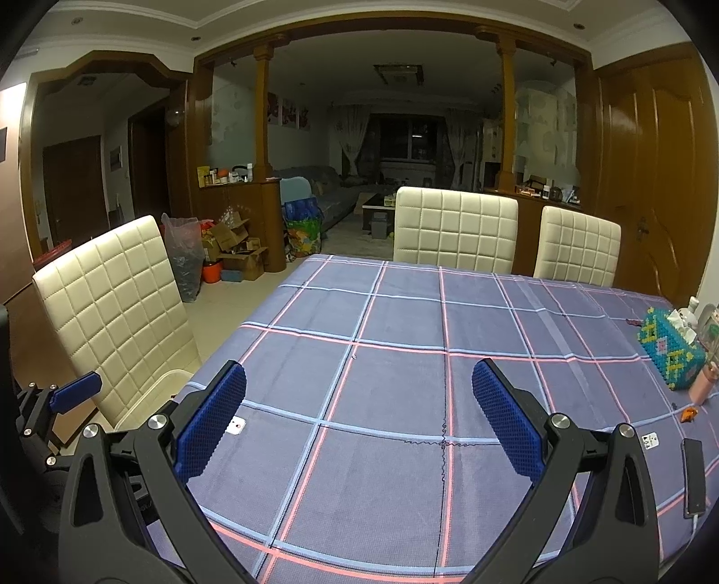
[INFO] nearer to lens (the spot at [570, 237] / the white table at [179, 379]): White table not visible
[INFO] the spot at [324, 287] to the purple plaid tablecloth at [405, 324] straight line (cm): 21.4
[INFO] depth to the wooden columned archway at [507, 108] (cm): 156.2
